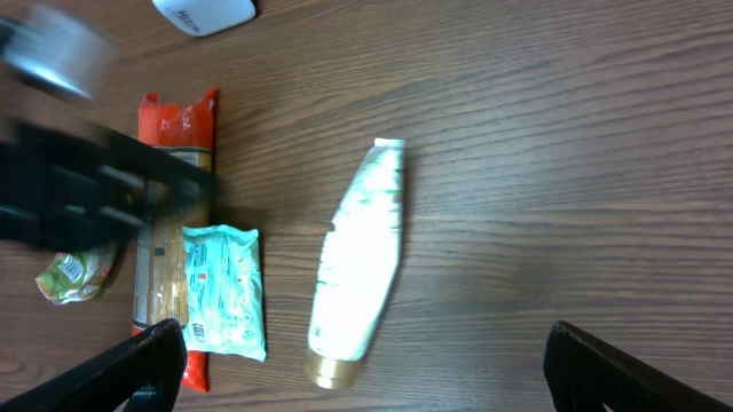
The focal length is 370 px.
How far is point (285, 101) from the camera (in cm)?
37.4
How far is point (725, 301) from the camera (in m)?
0.26
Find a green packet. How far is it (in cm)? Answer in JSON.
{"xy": [72, 280], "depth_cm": 40.3}
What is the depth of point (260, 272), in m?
0.38
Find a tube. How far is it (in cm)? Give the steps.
Position in the image: (360, 255)
Opposite edges: (334, 388), (384, 138)
Size in pixels = √((384 - 334)² + (388 - 138)²) = 255 px
Actual size ≈ 22.8 cm
Depth = focal length × actual size / size in pixels = 370 × 22.8 / 255 = 33.1 cm
